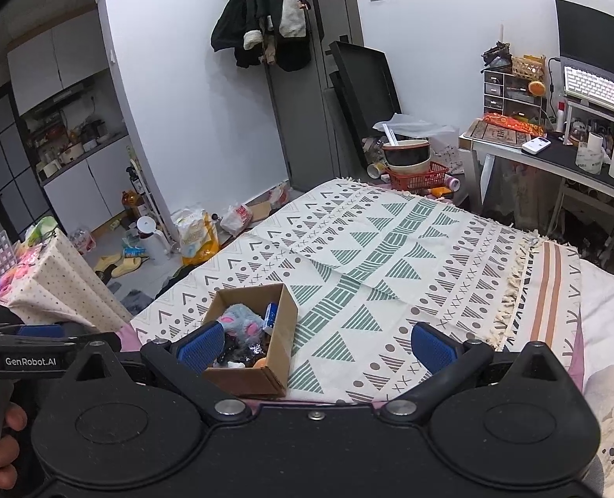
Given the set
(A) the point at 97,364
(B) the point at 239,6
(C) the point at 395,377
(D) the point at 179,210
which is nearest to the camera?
(A) the point at 97,364

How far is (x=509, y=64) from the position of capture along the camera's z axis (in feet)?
2.173

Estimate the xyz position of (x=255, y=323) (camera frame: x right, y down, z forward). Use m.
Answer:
(-0.096, 0.137, 0.523)

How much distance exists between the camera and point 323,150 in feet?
5.710

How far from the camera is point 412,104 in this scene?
113.9 centimetres

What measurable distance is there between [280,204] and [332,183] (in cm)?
90.7

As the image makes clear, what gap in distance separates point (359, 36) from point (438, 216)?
990mm

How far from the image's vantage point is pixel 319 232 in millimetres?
830

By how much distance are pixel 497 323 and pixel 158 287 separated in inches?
62.70

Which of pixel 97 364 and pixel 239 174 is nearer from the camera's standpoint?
pixel 97 364

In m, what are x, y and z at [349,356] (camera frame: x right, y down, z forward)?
(0.076, 0.192, 0.495)

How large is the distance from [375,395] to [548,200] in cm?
94.3

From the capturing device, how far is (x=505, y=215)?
981mm

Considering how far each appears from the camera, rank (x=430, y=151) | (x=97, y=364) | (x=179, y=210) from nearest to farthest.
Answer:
1. (x=97, y=364)
2. (x=430, y=151)
3. (x=179, y=210)

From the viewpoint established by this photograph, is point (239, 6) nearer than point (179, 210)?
Yes

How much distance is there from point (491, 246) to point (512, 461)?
734 millimetres

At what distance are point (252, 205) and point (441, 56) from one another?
144.3 centimetres

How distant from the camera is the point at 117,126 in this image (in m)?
2.245

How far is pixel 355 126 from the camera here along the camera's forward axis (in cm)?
102.0

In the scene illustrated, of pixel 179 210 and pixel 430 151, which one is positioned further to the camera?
pixel 179 210

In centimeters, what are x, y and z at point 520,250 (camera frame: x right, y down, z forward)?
(53.4, 0.2, 59.0)

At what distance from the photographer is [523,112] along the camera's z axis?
2.307ft

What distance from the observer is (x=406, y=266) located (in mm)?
634
